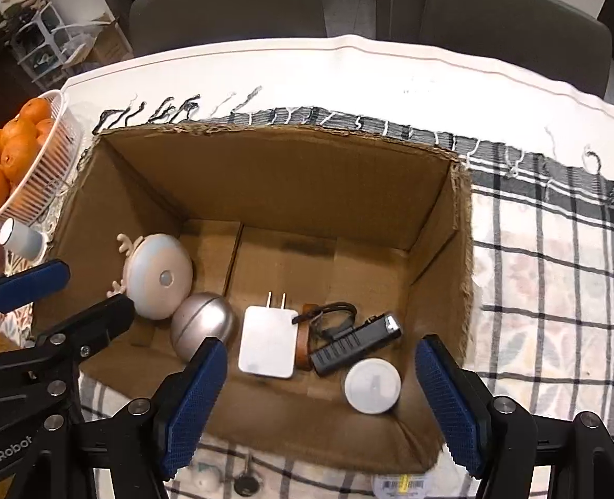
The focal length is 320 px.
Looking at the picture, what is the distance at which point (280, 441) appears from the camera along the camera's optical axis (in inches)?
4.72

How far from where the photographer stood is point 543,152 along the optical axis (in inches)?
12.06

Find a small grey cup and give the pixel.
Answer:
[22,236]

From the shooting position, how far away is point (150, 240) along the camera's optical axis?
0.237m

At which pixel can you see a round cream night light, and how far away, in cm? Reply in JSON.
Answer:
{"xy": [159, 281], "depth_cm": 23.3}

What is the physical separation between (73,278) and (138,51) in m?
0.534

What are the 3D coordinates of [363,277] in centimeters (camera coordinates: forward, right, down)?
(26.8, 4.7, 2.3)

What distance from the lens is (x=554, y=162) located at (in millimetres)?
300

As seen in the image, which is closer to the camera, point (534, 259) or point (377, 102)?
point (534, 259)

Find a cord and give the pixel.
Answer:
(343, 306)

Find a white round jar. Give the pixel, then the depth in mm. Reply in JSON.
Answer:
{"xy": [371, 387], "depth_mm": 204}

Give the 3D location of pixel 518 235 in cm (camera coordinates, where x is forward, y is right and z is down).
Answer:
(27.6, 21.3, -1.5)

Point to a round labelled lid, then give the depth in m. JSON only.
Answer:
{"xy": [402, 488], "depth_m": 0.198}

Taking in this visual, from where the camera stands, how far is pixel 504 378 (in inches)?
9.12

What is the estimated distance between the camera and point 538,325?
0.796ft

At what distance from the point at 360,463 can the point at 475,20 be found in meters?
0.575

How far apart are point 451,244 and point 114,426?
0.157 meters

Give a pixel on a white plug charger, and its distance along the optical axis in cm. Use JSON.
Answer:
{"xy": [266, 341], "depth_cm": 24.5}

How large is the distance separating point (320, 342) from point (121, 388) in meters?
0.152

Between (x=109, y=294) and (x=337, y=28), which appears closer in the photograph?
(x=109, y=294)

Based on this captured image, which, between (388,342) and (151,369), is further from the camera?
(388,342)

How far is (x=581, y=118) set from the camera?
0.322 m

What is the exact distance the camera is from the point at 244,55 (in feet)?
1.395
